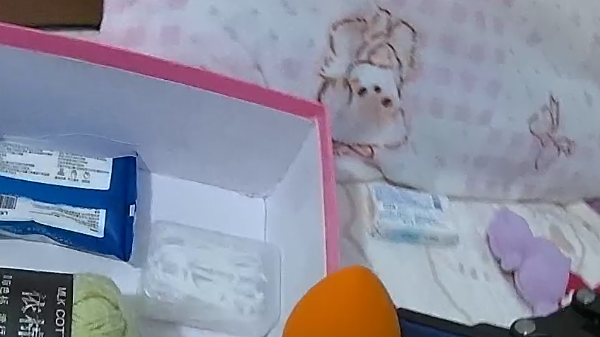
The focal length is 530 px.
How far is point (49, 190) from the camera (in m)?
0.305
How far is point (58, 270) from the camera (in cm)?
30.4
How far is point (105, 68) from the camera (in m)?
0.290
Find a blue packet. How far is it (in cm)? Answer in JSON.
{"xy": [47, 194], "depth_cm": 30.4}
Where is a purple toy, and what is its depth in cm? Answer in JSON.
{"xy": [529, 261], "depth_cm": 46.2}
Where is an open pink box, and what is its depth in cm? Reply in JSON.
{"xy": [324, 176], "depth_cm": 31.5}
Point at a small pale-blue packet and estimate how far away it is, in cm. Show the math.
Location: (414, 215)
Opposite edges: (409, 244), (414, 191)
Size in the image = √((414 - 409)² + (244 - 191)²) = 53 px
Real size ≈ 4.7 cm
Distance = focal length × real size / size in the image = 530 × 4.7 / 53 = 47.0 cm
